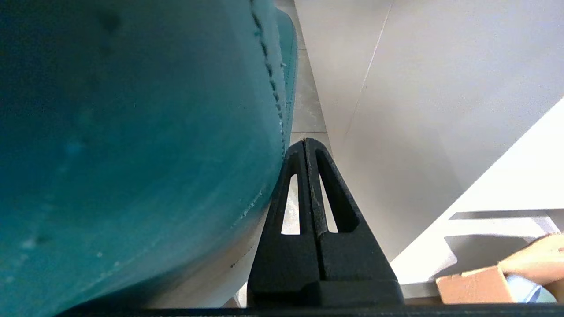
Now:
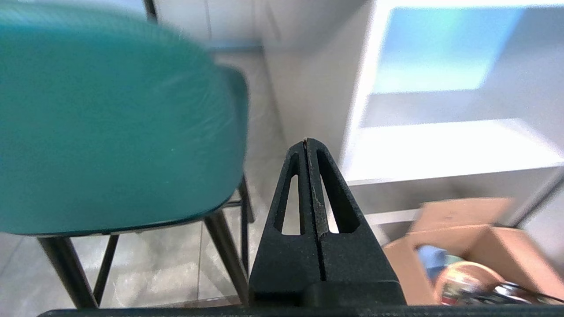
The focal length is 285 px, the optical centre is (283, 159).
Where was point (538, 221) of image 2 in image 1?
out of view
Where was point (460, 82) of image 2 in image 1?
out of view
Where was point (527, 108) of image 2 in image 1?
out of view
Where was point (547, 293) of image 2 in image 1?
out of view
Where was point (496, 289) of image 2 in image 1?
out of view
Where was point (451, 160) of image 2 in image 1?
out of view
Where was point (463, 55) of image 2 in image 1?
out of view
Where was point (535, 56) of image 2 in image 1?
out of view
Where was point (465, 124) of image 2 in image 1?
out of view
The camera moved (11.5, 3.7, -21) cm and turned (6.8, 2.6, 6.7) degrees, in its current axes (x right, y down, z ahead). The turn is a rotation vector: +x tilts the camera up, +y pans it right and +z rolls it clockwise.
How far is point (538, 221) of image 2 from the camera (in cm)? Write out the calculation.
Match in image 1: out of view, so can't triangulate
Depth ≈ 76.3 cm
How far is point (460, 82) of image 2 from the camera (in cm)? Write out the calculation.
Match in image 1: out of view, so can't triangulate
Depth ≈ 84.2 cm
